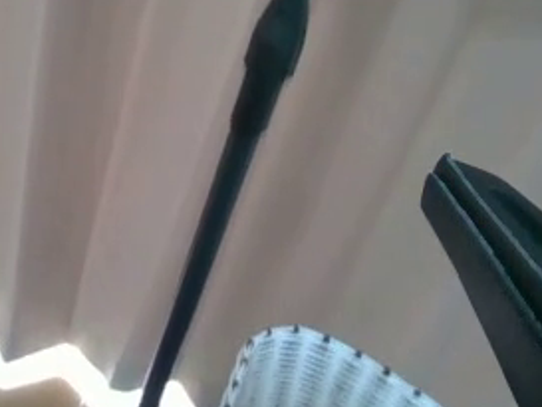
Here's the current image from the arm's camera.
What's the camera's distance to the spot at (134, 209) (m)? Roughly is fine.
0.89 m
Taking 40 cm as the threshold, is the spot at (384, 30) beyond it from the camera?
yes
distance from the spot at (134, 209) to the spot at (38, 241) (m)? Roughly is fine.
0.16 m
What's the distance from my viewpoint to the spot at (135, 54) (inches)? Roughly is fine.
29 in
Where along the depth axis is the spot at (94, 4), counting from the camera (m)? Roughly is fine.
0.71 m
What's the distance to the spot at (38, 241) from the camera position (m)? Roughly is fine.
0.92 m
